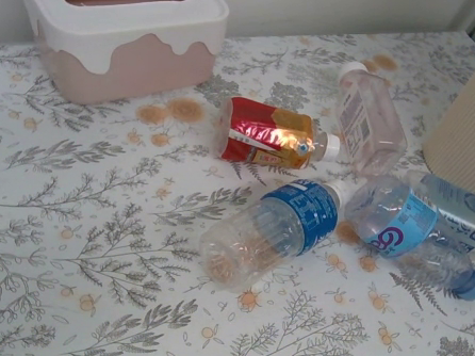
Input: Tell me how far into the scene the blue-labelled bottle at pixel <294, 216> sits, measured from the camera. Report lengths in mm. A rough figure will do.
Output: 360
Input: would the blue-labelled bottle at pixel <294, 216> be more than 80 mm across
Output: No.
